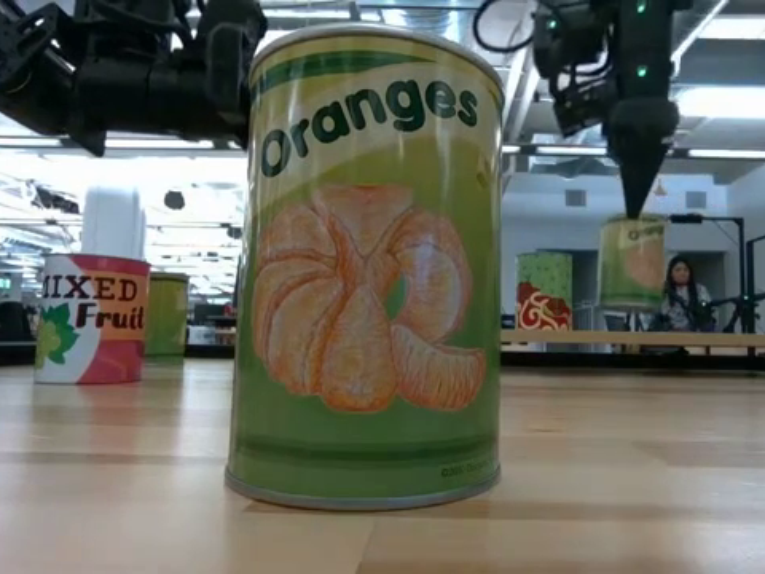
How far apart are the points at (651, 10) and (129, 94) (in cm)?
45.1
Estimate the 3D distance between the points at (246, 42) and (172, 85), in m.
0.093
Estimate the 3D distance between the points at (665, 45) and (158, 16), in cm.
44.0
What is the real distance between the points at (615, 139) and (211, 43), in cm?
39.5
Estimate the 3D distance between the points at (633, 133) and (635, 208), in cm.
7.7
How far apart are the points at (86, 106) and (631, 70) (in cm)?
46.2
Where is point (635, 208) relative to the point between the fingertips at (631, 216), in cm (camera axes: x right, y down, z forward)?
0.0, -0.7, -0.8
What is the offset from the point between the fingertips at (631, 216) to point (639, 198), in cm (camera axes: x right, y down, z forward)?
0.3, -1.6, -1.3
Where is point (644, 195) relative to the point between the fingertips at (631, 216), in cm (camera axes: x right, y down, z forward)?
0.7, -1.9, -1.6
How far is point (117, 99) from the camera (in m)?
0.377
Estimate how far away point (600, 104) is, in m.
0.508
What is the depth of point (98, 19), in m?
0.378
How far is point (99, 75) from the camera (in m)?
0.372
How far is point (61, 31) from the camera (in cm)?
37.0
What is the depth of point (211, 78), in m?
0.321
